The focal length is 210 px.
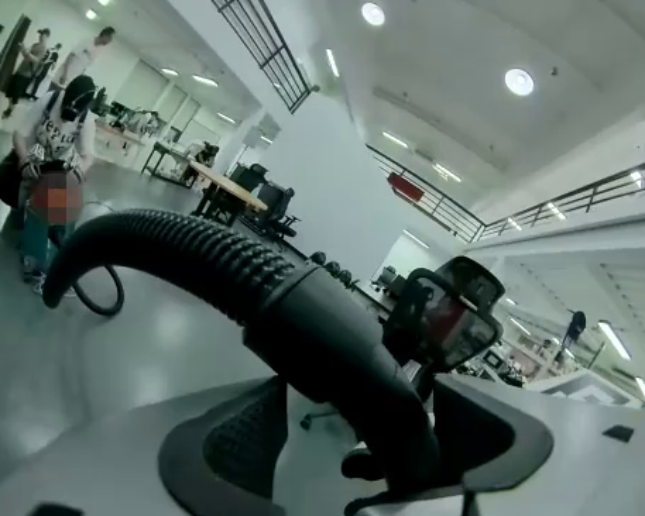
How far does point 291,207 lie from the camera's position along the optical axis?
4.872m

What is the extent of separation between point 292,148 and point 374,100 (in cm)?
469.0

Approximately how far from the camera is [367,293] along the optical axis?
1.413m

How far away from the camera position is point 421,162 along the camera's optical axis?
8422 mm

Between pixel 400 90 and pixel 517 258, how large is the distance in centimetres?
640.6

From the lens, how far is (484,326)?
0.748m

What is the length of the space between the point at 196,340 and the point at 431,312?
1353mm

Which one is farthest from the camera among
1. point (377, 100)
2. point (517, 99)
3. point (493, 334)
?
point (377, 100)

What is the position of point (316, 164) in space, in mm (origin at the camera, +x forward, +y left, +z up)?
(4829, 174, 2183)

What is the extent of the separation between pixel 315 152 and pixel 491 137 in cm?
521.0

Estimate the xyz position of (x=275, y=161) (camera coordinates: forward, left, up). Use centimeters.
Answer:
(504.0, 117.0, 233.8)

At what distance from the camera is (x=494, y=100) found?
11.919 ft

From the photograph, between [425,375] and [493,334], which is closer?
[493,334]

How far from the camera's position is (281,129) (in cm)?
512.2

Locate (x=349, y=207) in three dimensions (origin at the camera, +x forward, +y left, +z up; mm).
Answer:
(4727, -582, 1135)

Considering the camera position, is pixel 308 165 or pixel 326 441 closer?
pixel 326 441

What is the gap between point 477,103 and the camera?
4124mm

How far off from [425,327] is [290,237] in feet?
13.907

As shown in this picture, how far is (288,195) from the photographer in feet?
14.259

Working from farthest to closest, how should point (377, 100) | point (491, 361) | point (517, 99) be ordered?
point (377, 100)
point (517, 99)
point (491, 361)

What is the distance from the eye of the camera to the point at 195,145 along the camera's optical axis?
4811 mm

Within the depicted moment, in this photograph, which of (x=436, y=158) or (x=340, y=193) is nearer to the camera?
(x=340, y=193)

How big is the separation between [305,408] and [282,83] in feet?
20.780
